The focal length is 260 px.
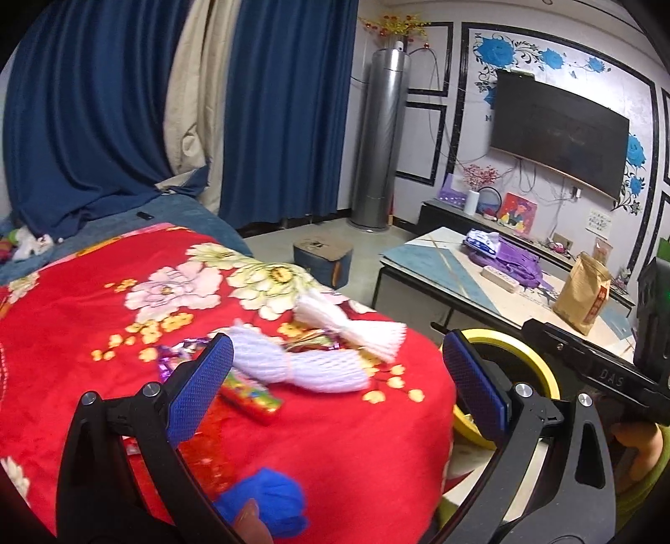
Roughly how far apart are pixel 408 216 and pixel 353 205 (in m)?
0.583

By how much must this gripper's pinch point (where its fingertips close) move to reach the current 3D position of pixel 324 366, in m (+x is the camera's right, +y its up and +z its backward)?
(-0.010, -0.063, -0.109)

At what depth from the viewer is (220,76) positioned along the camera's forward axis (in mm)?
1192

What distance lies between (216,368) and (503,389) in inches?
4.22

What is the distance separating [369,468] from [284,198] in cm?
207.3

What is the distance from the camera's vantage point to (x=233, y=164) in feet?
5.298

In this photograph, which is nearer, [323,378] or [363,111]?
[323,378]

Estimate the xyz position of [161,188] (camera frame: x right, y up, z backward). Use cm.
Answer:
(-101.6, 45.6, -121.5)

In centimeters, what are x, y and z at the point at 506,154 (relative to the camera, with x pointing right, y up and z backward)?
(145.0, 94.7, -167.4)

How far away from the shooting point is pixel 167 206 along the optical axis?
1.038 m

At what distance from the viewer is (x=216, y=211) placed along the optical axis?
1726 mm

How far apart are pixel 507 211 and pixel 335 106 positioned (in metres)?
1.714

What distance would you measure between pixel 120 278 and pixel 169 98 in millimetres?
1305

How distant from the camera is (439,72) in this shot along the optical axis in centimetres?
180.0

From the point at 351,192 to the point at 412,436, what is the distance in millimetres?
2586

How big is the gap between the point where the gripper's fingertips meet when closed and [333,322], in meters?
0.190

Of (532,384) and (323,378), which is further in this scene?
(532,384)

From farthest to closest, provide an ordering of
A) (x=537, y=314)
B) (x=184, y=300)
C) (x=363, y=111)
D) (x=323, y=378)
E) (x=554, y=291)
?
(x=363, y=111) > (x=554, y=291) > (x=537, y=314) > (x=184, y=300) > (x=323, y=378)

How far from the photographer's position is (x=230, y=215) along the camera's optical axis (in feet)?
5.839

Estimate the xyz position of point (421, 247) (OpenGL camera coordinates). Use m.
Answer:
(0.375, 0.081, -1.067)

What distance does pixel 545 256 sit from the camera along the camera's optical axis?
137.9cm

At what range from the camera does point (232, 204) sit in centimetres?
175.1

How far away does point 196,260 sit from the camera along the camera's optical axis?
434 mm

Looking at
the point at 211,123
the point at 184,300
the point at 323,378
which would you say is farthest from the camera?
the point at 211,123

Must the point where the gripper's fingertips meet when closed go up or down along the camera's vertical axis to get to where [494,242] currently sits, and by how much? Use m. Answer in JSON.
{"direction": "up", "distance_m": 0.139}

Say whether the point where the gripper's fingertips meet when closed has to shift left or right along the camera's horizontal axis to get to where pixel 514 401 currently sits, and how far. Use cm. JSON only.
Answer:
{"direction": "right", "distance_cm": 5.9}

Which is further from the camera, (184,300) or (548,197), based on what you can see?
(548,197)
